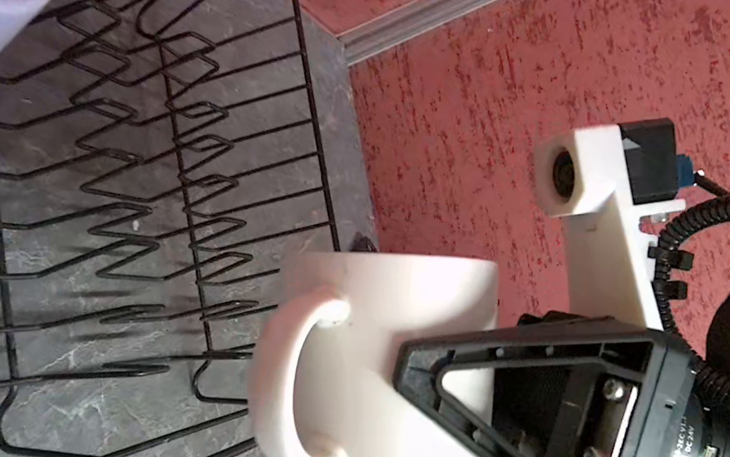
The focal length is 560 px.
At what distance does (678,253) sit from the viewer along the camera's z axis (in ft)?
0.774

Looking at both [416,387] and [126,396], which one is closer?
[416,387]

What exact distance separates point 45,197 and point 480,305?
281 mm

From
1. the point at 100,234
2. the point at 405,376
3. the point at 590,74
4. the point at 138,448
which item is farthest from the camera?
the point at 590,74

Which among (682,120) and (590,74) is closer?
(682,120)

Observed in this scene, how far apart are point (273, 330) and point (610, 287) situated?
143 millimetres

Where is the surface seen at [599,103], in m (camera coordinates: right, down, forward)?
(0.303, -0.146, 0.767)

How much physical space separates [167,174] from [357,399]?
0.325m

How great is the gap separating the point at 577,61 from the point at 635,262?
2.050 feet

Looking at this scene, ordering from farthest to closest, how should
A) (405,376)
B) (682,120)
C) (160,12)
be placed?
1. (682,120)
2. (160,12)
3. (405,376)

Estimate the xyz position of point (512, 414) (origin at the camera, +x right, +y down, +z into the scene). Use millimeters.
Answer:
(53, 63, 197)

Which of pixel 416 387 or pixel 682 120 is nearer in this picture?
pixel 416 387

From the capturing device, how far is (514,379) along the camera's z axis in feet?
0.637

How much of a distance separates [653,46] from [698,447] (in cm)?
64.8

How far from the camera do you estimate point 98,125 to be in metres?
0.392

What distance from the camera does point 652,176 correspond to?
0.228 metres

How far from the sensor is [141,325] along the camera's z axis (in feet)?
1.253

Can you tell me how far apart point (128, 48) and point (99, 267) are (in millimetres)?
167

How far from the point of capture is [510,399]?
19.7cm

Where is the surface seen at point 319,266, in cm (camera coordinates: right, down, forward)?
(-1.5, 1.3, 18.2)

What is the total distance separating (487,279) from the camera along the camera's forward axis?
0.191 metres

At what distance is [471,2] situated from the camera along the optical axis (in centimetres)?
82.7

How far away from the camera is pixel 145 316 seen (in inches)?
15.25
